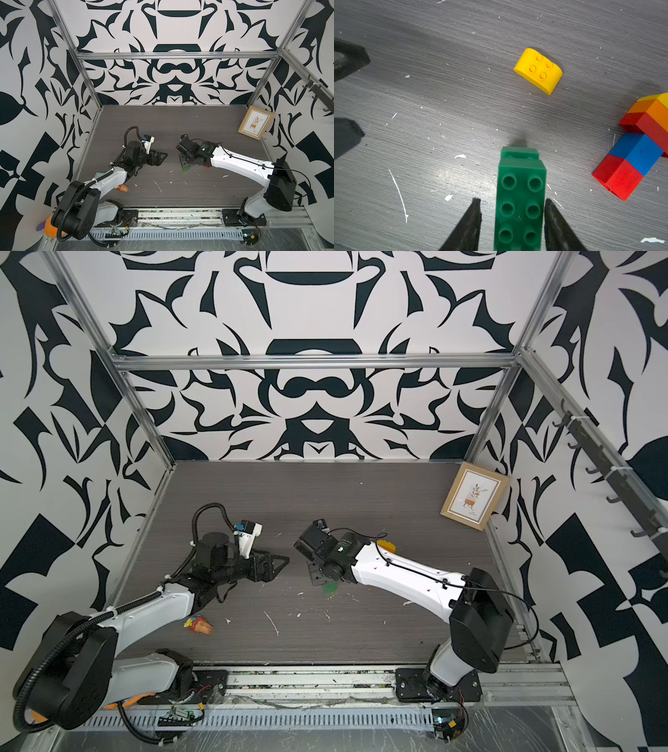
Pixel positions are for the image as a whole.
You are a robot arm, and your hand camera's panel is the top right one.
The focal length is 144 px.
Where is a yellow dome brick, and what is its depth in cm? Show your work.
Position in the image: (538, 70)
Endpoints: (520, 57), (557, 83)
Apparent size = √((557 − 520)² + (83 − 57)²) = 45 px
Physical size ≈ 5.8 cm
Depth = focal length × physical size ÷ apparent size = 144 × 5.8 ÷ 45 = 18.6 cm
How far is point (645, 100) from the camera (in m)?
0.185
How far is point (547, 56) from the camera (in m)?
0.206
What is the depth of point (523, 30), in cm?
20.6
